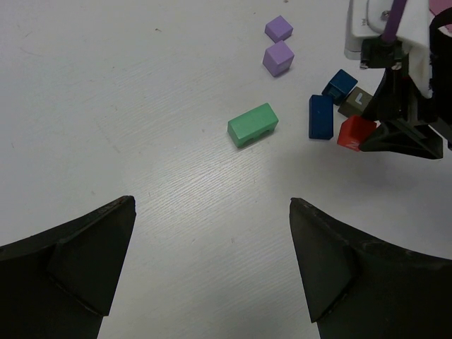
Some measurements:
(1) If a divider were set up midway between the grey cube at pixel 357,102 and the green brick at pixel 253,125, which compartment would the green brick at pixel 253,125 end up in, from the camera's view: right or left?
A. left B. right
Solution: A
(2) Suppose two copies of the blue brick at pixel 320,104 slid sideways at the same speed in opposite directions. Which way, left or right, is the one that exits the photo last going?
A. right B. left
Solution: B
